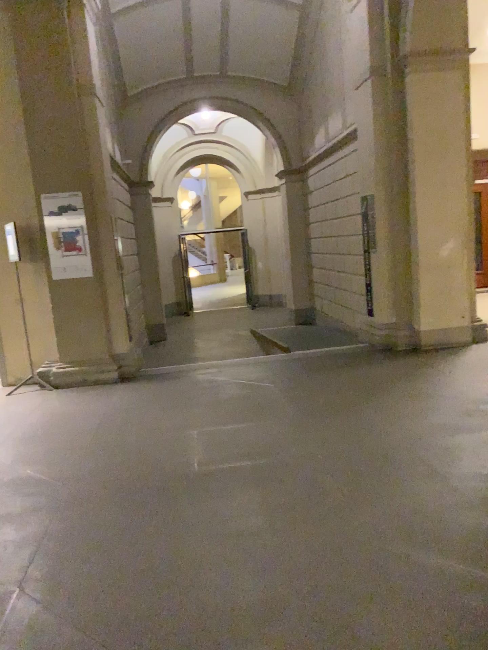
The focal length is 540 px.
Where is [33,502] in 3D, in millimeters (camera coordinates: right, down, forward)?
(-1227, 1082, 3154)

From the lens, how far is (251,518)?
2777 millimetres

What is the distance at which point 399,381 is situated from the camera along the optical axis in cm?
497

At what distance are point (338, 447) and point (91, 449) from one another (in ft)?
5.78

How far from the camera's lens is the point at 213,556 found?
247 centimetres

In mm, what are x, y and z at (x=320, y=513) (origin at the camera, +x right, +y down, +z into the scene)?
(396, 999, 2762)

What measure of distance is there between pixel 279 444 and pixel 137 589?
1622 mm

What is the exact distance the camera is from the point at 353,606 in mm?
2059

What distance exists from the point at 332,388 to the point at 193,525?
2439mm

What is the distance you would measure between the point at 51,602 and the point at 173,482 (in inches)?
43.2

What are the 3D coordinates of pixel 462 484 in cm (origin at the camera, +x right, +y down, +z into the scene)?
(118, 90, 291)

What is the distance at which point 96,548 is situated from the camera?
2.61m

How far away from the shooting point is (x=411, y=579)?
7.18 feet

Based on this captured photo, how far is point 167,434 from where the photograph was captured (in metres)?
4.10

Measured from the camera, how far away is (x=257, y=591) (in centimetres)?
220

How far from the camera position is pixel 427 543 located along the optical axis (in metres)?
2.42
